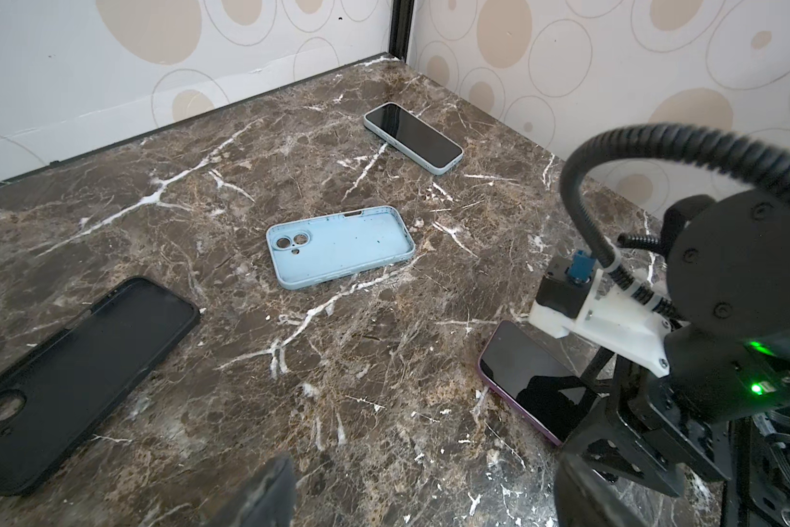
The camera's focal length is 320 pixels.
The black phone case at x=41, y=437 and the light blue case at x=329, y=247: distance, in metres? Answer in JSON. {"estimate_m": 0.247}
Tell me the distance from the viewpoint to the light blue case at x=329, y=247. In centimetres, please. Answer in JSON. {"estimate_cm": 35.1}
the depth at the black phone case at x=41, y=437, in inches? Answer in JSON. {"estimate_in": 8.6}
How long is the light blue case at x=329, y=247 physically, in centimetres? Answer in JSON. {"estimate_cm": 15.1}
